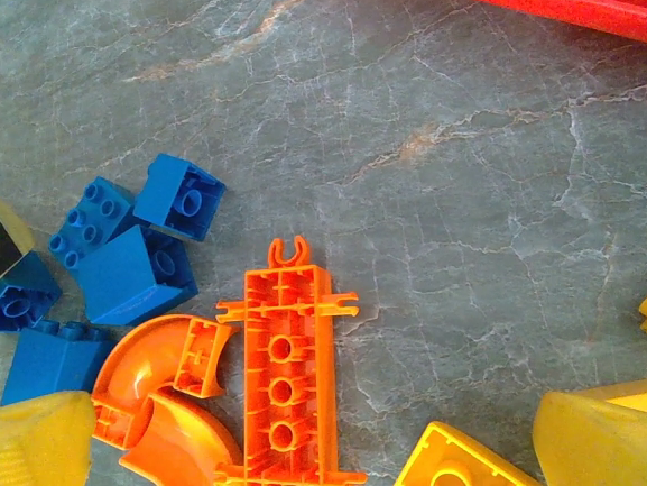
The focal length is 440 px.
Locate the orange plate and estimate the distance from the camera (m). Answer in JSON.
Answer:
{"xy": [287, 387], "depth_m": 0.173}

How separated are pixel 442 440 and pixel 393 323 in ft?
0.159

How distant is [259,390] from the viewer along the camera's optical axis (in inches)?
6.83

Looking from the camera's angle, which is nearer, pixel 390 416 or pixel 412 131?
pixel 390 416

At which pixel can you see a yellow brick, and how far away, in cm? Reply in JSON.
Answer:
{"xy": [467, 483], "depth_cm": 14.0}

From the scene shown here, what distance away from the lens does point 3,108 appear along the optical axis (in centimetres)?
29.9

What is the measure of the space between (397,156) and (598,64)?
86 mm

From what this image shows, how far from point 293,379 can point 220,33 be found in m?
0.195

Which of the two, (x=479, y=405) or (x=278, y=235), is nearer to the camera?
(x=479, y=405)

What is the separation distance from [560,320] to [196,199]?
0.163 m

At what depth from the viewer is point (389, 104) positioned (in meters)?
0.203

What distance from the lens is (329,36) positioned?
8.76 inches

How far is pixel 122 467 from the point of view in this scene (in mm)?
207

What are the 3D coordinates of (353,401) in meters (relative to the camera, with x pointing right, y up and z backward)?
(0.012, -0.065, -0.179)

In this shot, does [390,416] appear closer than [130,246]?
Yes

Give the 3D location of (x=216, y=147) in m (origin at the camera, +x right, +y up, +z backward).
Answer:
(-0.056, 0.050, -0.230)

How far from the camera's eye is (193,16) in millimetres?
257

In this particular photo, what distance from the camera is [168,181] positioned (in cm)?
19.5

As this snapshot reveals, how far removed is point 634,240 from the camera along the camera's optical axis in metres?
0.159
